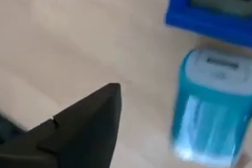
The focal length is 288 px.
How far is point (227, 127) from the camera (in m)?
0.101
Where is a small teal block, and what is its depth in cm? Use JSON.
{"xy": [218, 109], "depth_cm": 9.9}
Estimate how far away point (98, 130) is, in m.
0.080
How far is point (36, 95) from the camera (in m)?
0.188
